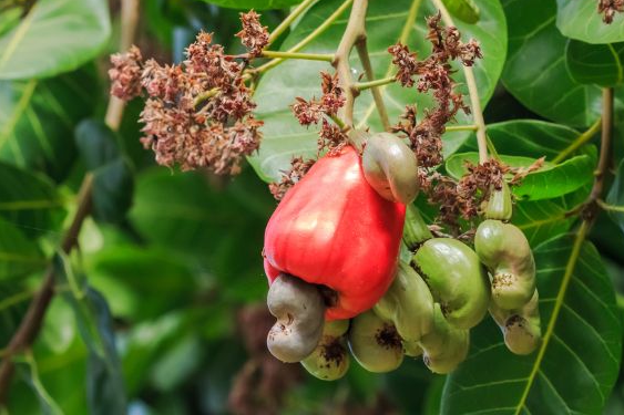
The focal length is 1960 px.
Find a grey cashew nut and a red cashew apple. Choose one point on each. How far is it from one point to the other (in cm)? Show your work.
Grey cashew nut: at (294, 319), depth ≈ 72.3 cm
Red cashew apple: at (335, 235), depth ≈ 72.2 cm
Difference in the image plane ≈ 3.4 cm
Depth difference = 72.3 − 72.2 = 0.1 cm
Distance = √(difference in the image plane² + depth difference²) = √(3.4² + 0.1²) = 3.4 cm
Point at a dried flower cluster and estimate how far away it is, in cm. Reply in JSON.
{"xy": [196, 102], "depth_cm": 77.4}
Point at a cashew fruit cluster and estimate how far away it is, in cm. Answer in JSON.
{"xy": [384, 288], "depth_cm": 73.3}
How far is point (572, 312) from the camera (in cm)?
88.4
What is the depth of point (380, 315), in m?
0.746
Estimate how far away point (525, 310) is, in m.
0.753
